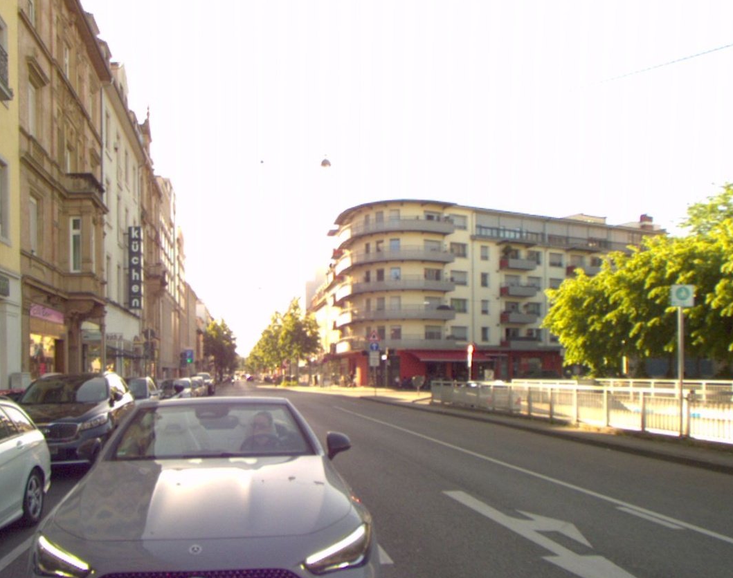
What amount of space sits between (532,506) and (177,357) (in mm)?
57796

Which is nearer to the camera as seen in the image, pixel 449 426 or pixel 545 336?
pixel 449 426

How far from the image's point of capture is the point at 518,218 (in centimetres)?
7282

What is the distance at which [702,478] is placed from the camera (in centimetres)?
1114

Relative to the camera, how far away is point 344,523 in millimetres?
3432

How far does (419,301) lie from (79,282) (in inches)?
1742

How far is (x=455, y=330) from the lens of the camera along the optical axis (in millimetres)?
66539

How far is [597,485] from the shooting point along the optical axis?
987 cm

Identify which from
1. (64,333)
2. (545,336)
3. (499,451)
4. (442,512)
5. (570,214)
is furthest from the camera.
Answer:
(570,214)

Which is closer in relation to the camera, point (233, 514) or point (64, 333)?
point (233, 514)

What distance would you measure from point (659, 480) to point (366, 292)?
54.6 meters

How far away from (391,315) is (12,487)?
56.9 metres

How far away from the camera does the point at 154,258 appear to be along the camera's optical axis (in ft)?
156

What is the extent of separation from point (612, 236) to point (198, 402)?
63012 mm

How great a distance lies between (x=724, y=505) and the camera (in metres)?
8.77

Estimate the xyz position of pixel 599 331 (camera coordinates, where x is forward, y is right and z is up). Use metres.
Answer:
(34.45, 11.18, -2.37)

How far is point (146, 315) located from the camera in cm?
4258

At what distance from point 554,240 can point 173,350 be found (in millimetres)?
43078

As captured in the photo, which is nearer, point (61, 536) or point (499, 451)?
point (61, 536)

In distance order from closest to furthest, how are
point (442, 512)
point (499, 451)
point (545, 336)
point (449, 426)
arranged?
point (442, 512), point (499, 451), point (449, 426), point (545, 336)

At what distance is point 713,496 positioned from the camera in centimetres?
931

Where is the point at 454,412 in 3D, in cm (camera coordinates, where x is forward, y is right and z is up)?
(2448, 313, -473)

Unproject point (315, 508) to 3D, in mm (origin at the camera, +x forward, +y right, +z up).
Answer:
(3502, -302, -1261)
